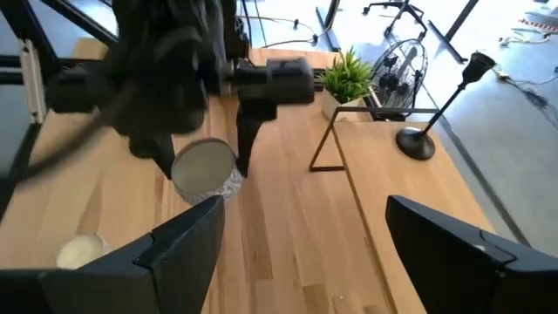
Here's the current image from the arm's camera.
the plant width across (mm) ... 103
